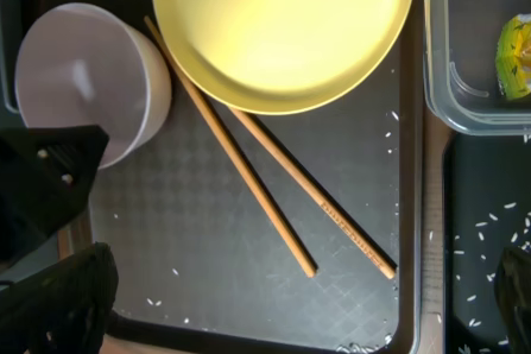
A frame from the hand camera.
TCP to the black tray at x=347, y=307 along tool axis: 0.142 m
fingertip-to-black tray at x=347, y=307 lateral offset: 0.035 m right
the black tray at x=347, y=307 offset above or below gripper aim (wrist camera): 0.168 m down
